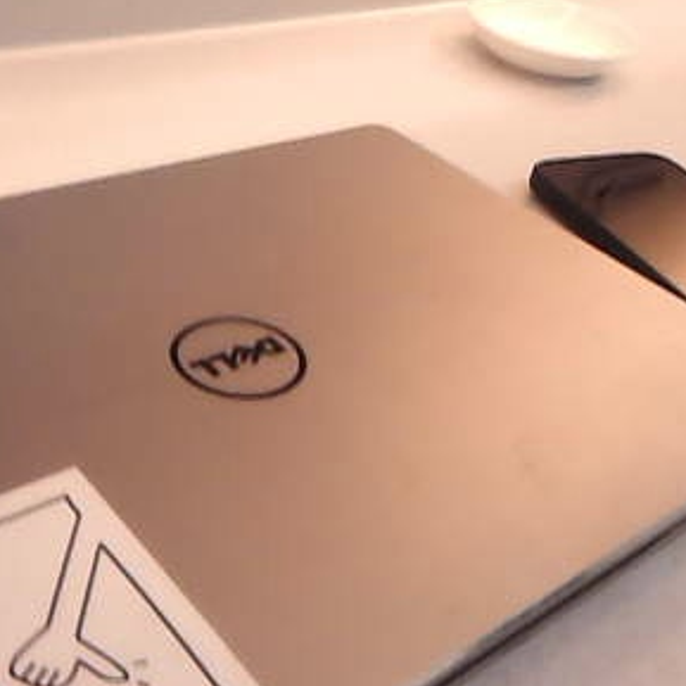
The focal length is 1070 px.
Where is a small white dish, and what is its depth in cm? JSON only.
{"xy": [544, 34], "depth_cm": 65.2}
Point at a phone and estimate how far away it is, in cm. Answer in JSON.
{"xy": [639, 207], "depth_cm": 46.9}
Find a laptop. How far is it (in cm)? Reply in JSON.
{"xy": [380, 414], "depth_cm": 30.5}
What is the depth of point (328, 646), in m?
0.236
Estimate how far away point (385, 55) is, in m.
0.603
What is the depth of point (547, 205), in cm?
48.0
